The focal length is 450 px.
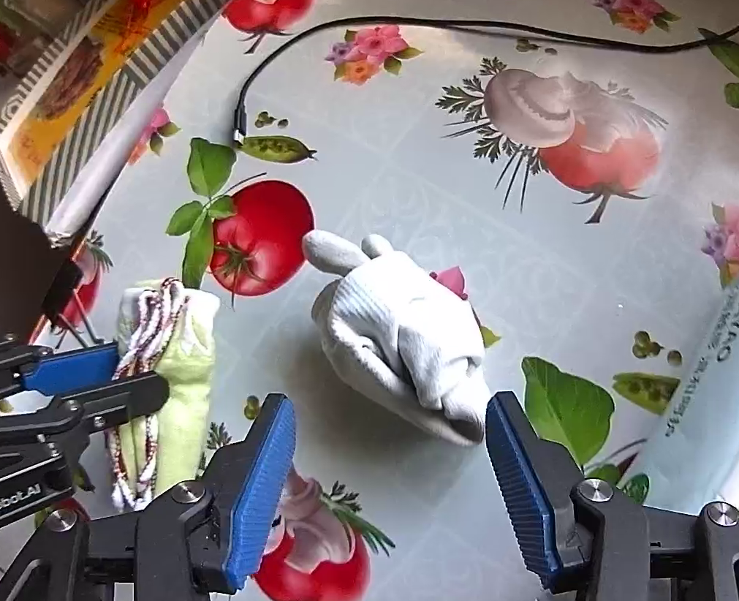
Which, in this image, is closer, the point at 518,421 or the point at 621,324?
the point at 518,421

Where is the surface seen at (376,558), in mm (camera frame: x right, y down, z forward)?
(2, 118, 182)

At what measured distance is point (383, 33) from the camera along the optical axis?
0.838 ft

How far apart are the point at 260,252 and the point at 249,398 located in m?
0.08

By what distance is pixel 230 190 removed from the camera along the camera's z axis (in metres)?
0.26

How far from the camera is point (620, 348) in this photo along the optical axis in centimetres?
17.5

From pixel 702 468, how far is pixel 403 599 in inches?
5.50

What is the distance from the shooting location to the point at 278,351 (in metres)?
0.22

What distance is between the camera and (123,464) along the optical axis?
6.64 inches

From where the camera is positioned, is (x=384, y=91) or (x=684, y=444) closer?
(x=684, y=444)

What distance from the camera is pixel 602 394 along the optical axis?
0.567 ft

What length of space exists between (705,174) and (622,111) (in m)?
0.06

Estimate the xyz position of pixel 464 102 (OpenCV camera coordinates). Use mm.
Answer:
(52, -108, 226)

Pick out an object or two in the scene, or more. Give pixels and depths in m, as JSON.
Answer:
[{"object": "cloth", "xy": [173, 376], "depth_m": 0.184}]

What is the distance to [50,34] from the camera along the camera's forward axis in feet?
1.29

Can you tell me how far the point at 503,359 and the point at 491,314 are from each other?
0.02 m

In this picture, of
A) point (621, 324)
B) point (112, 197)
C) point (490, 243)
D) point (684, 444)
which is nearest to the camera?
point (684, 444)

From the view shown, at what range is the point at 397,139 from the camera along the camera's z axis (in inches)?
9.11
